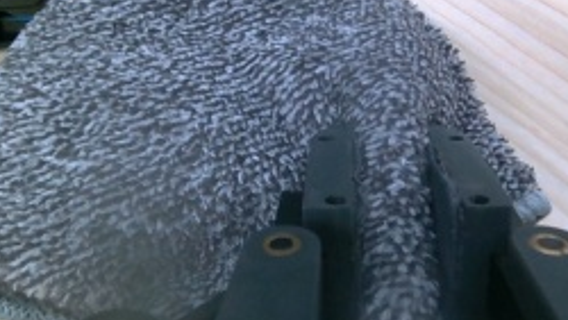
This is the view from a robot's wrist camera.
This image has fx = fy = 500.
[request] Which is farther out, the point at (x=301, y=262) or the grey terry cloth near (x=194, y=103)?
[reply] The grey terry cloth near (x=194, y=103)
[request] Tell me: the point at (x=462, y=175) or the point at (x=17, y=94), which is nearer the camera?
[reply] The point at (x=462, y=175)
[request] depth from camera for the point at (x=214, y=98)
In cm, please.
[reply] 9.3 cm
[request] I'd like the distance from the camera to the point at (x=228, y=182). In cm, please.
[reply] 8.8 cm
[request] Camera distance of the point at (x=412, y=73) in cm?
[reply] 8.9 cm
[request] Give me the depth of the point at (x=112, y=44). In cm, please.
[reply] 9.9 cm
